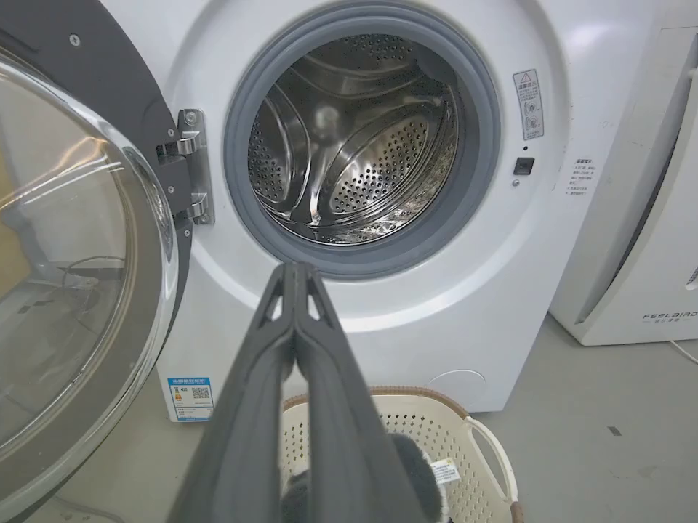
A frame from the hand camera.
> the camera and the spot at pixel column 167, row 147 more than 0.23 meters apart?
Yes.
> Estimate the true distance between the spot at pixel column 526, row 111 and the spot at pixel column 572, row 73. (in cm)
6 centimeters.
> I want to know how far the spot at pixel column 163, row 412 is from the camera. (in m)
0.64 meters.
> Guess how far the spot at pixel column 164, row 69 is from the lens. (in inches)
13 inches.
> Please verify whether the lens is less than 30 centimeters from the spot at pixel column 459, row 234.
No.
